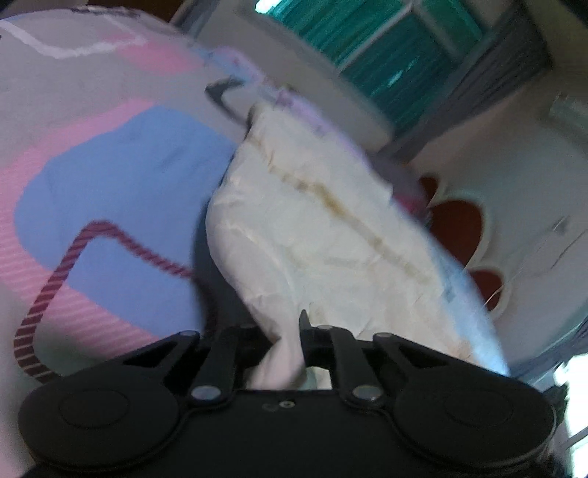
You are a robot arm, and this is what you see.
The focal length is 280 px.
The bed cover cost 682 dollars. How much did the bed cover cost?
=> The bed cover cost 682 dollars.
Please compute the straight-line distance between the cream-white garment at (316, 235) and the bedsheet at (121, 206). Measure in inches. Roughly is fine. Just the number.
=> 7
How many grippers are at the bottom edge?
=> There is one gripper at the bottom edge.
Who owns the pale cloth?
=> Can't tell from the photo.
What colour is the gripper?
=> The gripper is black.
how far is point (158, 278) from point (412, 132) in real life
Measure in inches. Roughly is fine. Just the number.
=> 84
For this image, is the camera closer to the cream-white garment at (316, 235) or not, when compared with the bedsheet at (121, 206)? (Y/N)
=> N.
